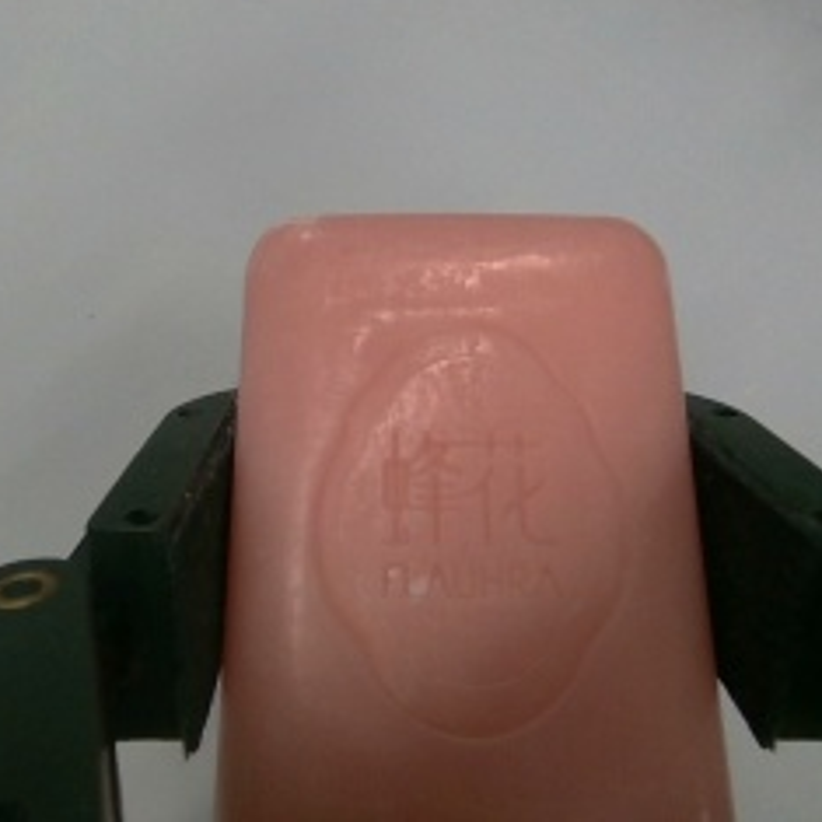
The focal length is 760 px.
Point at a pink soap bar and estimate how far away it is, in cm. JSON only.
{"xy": [466, 655], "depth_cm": 7.4}
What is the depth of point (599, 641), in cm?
7.5
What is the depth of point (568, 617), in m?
0.075
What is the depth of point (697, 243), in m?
0.172
